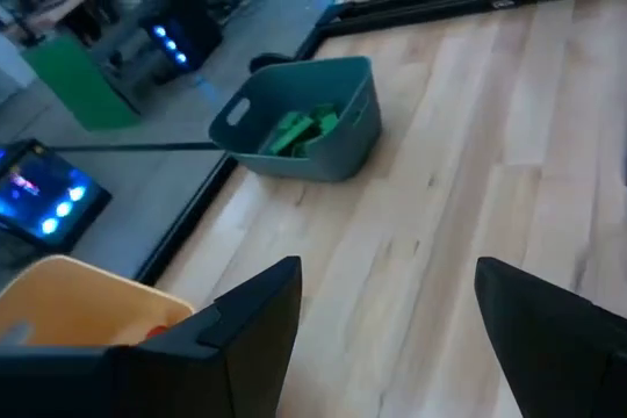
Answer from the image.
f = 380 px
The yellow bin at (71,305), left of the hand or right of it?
Left.

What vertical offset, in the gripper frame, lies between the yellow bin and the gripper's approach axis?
15.8 centimetres down.

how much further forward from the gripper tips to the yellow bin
21.7 centimetres.

